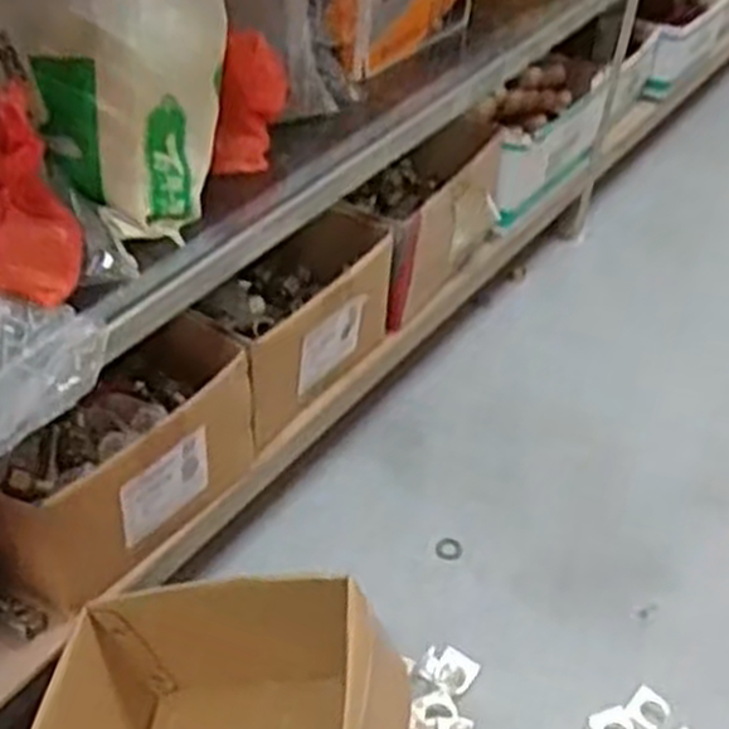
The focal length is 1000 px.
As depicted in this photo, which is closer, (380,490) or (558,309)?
(380,490)

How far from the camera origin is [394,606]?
877 mm

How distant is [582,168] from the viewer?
49.96 inches

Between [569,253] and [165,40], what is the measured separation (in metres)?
0.80

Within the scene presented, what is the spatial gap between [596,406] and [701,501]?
0.565 feet

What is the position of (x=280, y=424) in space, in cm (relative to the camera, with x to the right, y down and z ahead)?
(-7.5, 5.6, 88.5)

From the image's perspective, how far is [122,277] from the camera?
66.0cm

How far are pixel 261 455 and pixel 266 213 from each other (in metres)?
0.22

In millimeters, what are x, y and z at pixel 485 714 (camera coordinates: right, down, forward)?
(101, 291, 795)

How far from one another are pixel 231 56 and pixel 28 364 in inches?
12.47

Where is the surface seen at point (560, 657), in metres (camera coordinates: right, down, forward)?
(0.174, 0.258, 0.851)

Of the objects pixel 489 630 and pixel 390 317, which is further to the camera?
pixel 390 317

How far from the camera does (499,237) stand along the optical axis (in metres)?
1.16

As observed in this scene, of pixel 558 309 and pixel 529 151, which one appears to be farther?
pixel 558 309

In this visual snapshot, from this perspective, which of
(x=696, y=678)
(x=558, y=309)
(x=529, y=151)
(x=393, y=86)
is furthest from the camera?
(x=558, y=309)

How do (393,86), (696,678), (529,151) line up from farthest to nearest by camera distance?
(529,151) > (393,86) > (696,678)

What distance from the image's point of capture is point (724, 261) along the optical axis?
1387 millimetres

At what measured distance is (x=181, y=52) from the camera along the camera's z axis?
0.68 metres

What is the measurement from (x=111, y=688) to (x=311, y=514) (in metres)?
0.29

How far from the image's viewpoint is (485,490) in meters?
1.02

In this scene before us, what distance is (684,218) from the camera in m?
1.44

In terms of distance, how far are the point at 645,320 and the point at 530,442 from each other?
0.28m

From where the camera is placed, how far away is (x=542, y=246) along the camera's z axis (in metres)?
1.37
